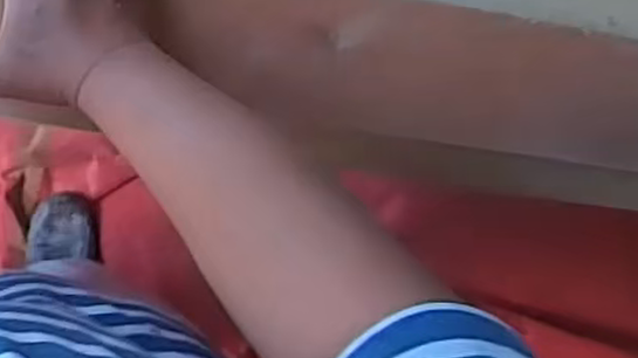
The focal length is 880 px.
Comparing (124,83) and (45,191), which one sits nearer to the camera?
(124,83)

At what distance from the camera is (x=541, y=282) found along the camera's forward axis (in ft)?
5.138

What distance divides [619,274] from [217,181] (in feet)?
4.063

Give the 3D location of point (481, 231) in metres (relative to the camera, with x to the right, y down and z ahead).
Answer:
(0.257, 0.081, 1.523)

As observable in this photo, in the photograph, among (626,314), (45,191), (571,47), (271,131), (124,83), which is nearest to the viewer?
(124,83)

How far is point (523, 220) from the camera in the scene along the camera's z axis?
150.0cm

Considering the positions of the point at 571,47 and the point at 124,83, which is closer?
the point at 124,83

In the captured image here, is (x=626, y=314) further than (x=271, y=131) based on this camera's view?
Yes

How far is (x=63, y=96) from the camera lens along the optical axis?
1.686 feet

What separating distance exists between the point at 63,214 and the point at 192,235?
895 millimetres

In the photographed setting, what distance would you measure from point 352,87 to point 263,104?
2.56 inches

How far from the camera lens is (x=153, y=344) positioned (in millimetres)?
566

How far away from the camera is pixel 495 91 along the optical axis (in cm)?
65.5

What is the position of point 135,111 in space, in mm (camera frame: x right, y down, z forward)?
(-104, -38, 485)

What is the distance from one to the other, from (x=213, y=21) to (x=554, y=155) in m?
0.275

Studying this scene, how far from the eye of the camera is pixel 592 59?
0.705m

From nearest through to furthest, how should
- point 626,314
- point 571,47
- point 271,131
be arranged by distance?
point 271,131 < point 571,47 < point 626,314

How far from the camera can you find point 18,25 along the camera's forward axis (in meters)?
0.507

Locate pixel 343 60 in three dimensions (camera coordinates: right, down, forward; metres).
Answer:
(0.016, -0.085, 0.631)

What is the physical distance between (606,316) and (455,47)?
1.083 m

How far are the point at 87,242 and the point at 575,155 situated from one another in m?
0.829

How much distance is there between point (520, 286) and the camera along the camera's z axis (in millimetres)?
1571

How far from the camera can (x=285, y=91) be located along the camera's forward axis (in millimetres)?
624
